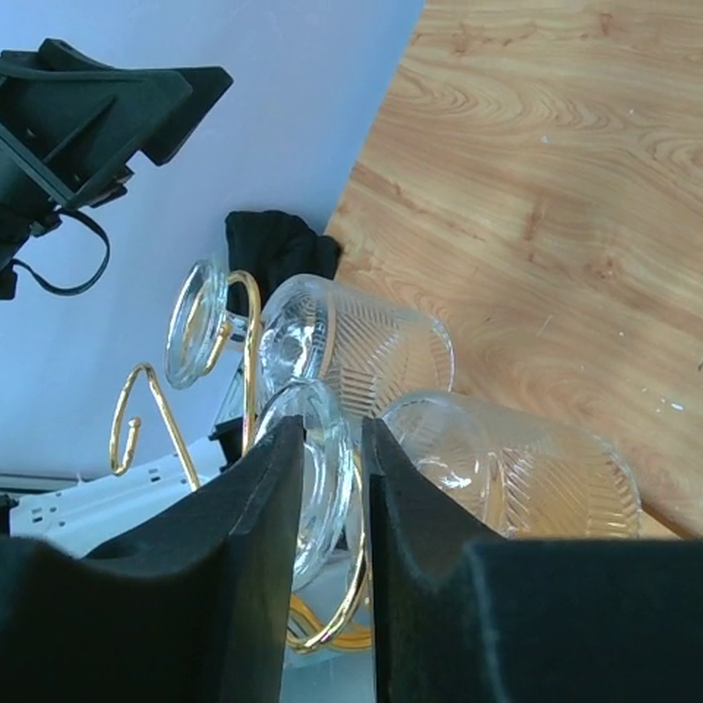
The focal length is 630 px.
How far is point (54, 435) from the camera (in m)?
0.86
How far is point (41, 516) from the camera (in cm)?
55.6
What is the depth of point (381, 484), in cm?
10.0
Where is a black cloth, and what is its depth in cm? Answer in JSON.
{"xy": [277, 249], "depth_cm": 81.3}
